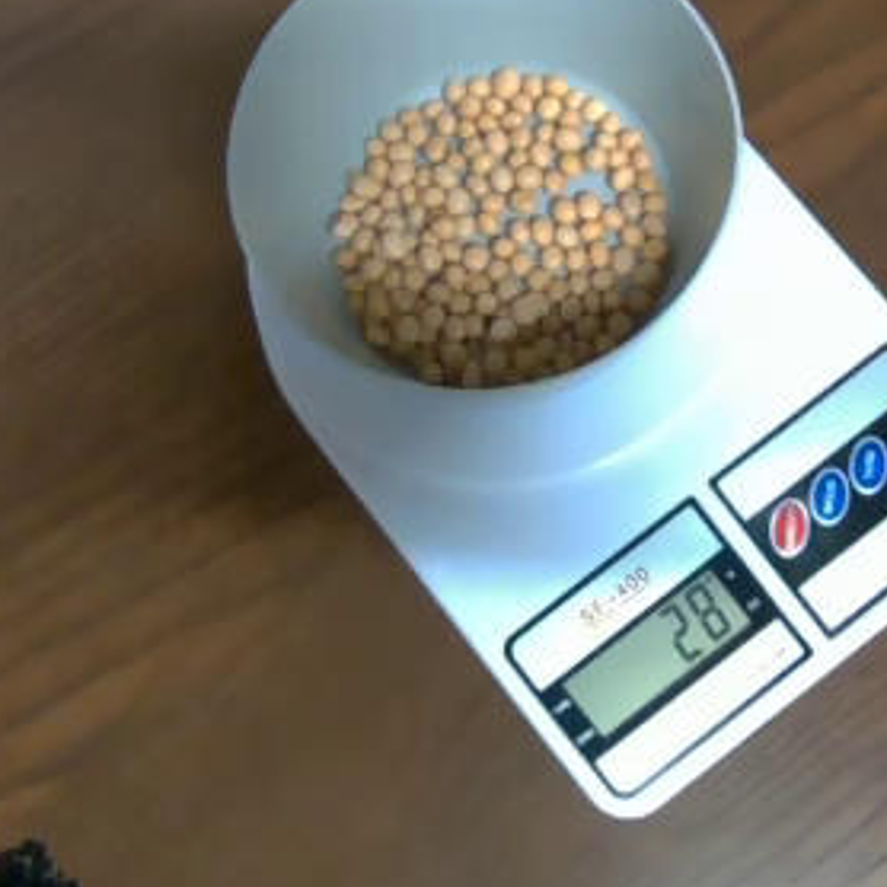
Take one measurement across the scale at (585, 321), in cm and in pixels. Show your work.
True size ≈ 15.0 cm
Edge pixels: (355, 494), (776, 178)
Size in pixels = √((776 − 355)² + (494 − 178)²) = 526 px
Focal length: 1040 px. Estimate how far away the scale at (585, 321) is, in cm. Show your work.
Distance from the camera = focal length × true size ÷ size in pixels = 1040 × 15.0 ÷ 526 = 29.7 cm
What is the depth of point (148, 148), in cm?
33.2
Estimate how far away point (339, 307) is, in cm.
26.6
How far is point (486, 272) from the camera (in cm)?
26.9
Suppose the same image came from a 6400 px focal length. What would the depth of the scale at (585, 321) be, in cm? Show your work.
Distance from the camera = focal length × true size ÷ size in pixels = 6400 × 15.0 ÷ 526 = 182.5 cm
